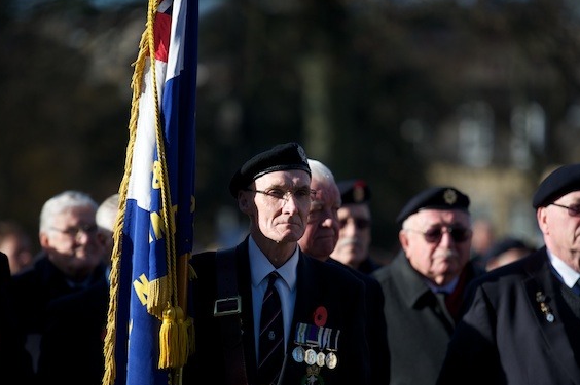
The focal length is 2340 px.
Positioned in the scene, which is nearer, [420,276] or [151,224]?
[151,224]

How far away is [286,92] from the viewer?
161 feet

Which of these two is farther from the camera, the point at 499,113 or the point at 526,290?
the point at 499,113

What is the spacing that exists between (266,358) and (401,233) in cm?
505

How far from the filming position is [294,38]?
45.8 m

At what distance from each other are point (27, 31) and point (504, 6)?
8816 millimetres

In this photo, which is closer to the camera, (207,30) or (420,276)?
(420,276)

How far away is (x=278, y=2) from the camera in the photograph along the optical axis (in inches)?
1804

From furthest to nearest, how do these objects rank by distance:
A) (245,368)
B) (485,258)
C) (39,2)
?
1. (39,2)
2. (485,258)
3. (245,368)

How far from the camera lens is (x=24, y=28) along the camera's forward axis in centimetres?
4082

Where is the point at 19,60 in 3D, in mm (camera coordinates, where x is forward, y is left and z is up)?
(41665, 4823, 2361)

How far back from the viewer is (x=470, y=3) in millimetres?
43249

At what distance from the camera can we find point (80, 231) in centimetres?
1670

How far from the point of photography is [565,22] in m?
42.8

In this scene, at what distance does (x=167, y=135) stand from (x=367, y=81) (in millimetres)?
36778

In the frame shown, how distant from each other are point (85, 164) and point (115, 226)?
39.5 meters

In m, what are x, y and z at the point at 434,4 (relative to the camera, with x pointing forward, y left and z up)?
(42.87, -2.65, 3.45)

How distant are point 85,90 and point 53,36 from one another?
5.40 meters

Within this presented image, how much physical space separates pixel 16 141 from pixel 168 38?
1334 inches

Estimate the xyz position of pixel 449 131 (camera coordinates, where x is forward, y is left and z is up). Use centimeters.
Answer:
(7693, -526, 199)

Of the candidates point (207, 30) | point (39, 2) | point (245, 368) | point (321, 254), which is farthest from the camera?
point (207, 30)

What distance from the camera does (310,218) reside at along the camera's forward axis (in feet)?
46.0

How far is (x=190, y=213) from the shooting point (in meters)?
10.8
